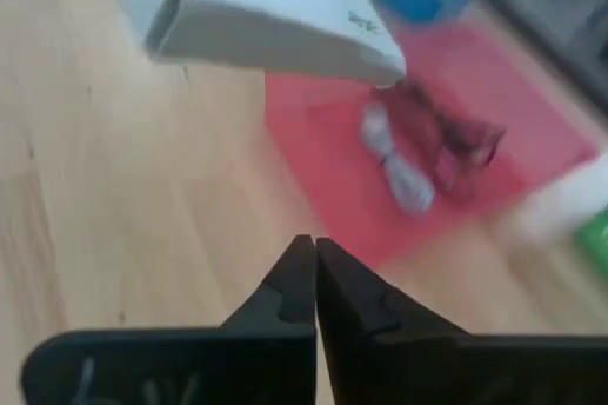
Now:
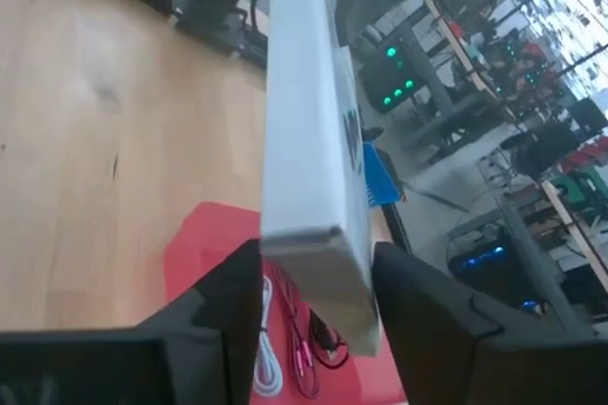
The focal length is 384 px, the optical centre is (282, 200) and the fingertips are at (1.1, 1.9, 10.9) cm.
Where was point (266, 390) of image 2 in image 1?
[416, 203]
